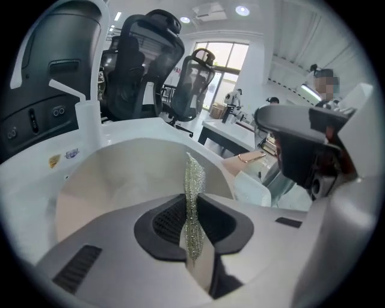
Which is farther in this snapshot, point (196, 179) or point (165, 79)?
point (165, 79)

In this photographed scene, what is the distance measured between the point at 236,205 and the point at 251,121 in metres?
4.68

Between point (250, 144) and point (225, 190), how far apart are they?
0.53 meters

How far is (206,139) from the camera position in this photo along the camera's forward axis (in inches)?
27.46

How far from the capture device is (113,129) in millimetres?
212

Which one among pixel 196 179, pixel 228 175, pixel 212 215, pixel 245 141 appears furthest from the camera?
pixel 245 141

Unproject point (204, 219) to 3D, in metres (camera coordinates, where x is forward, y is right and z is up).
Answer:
(0.086, 0.014, -0.074)

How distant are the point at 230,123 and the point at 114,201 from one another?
3.641 feet

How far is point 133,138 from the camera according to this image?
0.697ft

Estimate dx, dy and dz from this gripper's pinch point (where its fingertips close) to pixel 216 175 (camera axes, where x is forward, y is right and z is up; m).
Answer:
(0.074, 0.044, 0.004)

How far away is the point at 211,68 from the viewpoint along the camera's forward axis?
0.78 m

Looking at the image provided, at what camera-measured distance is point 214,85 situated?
159.92 inches

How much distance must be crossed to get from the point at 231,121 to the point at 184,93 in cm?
59.8

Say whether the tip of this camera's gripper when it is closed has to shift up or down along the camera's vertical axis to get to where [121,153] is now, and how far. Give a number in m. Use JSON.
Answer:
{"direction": "up", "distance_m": 0.049}

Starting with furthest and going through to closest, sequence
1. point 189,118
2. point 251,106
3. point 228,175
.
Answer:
point 251,106 > point 189,118 > point 228,175

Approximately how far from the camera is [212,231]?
0.240 ft

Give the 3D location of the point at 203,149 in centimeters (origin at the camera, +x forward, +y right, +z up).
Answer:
(25.4, 3.2, 0.7)

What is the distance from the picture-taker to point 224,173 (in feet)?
0.58

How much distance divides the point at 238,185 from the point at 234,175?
0.135ft

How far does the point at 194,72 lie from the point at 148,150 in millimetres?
944

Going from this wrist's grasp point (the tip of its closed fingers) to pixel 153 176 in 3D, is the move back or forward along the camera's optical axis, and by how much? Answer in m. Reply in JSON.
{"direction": "forward", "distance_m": 0.130}

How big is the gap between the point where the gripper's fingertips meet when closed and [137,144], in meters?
0.19

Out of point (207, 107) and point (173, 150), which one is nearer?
point (173, 150)

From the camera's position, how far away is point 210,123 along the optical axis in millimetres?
655

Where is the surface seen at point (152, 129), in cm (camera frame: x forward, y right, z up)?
(28.7, -13.4, 7.5)

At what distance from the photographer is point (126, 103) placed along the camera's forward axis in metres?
0.47

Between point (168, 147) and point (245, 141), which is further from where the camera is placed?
point (245, 141)
